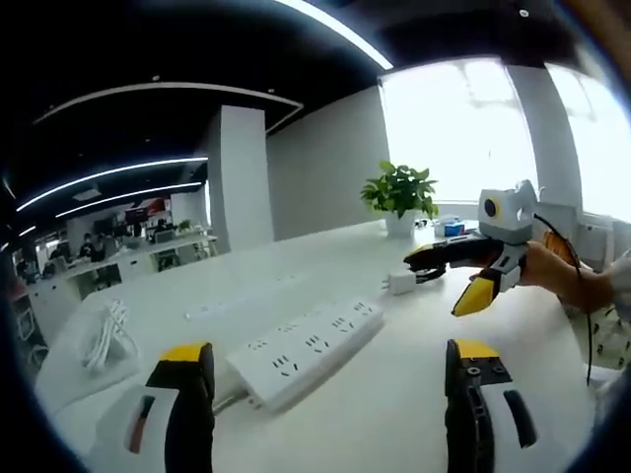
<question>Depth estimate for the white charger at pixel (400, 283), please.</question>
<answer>Roughly 358 millimetres.</answer>
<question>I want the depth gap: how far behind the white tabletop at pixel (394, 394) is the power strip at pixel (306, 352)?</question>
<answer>Roughly 45 millimetres.</answer>
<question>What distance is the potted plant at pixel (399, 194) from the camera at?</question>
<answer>Roughly 839 millimetres.</answer>
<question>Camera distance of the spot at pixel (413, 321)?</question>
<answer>Roughly 267 millimetres.</answer>
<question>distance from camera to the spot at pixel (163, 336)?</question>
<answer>Roughly 249 millimetres.</answer>
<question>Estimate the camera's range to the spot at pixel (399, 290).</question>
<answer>Roughly 359 millimetres.</answer>
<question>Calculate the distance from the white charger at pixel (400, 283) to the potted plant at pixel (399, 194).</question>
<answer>Roughly 593 millimetres.</answer>
